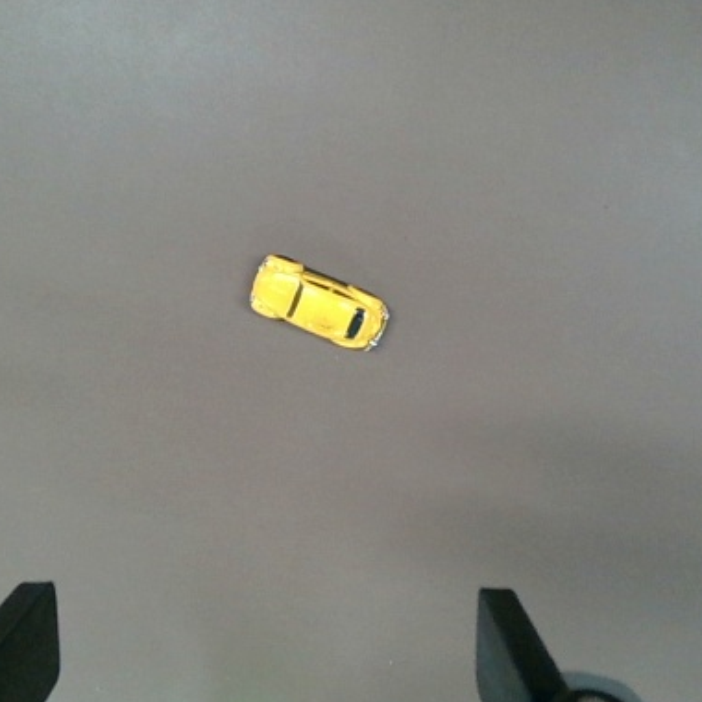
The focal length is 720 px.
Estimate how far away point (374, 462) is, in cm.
60.8
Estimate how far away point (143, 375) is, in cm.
60.7
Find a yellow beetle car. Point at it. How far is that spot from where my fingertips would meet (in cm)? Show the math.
Where the fingertips would meet: at (273, 603), depth ≈ 16.4 cm
Yellow beetle car: at (335, 311), depth ≈ 55.1 cm
Ahead = object depth − fingertip depth = 55.1 − 16.4 = 38.7 cm
Right of the fingertips ≈ 2.2 cm
Down from the fingertips ≈ -8.4 cm
Total distance = √(ahead² + right² + down²) = √(38.7² + 2.2² + (-8.4)²) = 39.7 cm
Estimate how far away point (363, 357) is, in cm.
59.0
